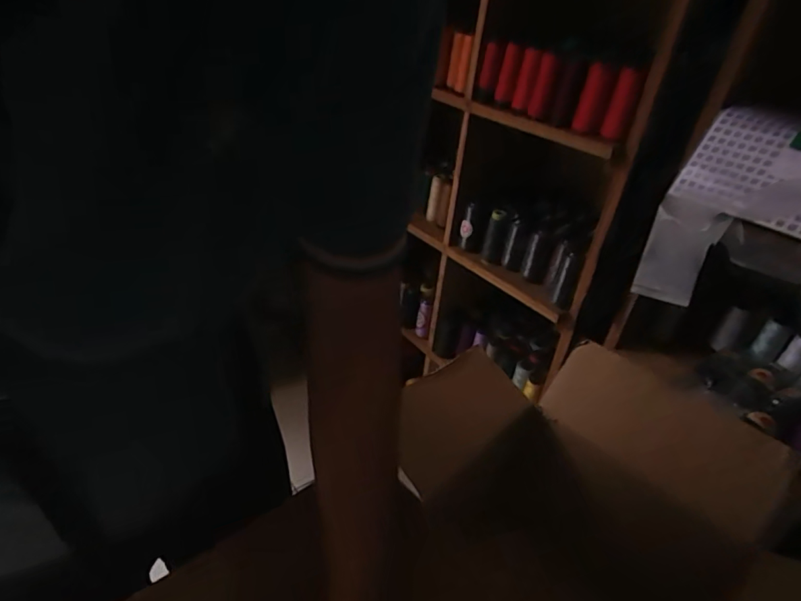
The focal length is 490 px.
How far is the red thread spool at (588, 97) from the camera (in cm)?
78.1
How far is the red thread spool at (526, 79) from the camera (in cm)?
85.9
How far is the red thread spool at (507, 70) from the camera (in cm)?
88.3
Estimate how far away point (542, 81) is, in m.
0.820
